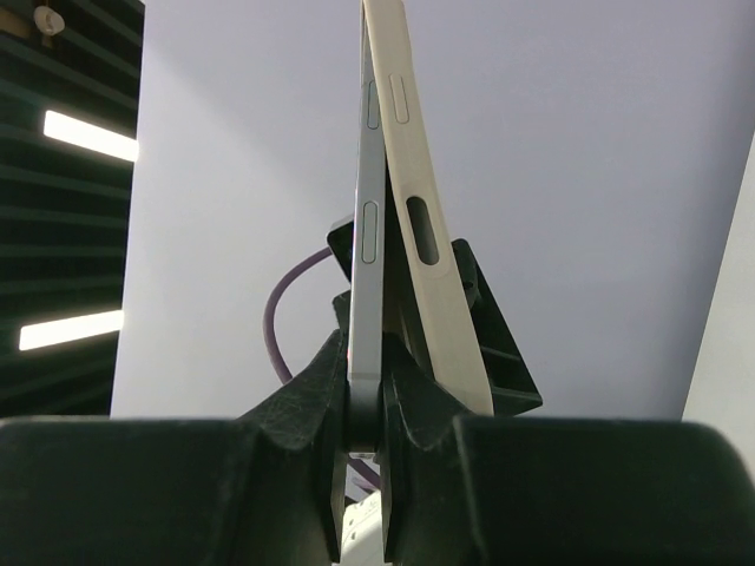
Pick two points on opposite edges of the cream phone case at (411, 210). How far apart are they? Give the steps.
Physical size ≈ 1.2 cm
Edges: (396, 214), (439, 204)
Size in pixels = √((439 - 396)² + (214 - 204)²) = 44 px
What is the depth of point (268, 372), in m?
0.778
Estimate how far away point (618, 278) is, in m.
0.688
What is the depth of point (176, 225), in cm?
78.0
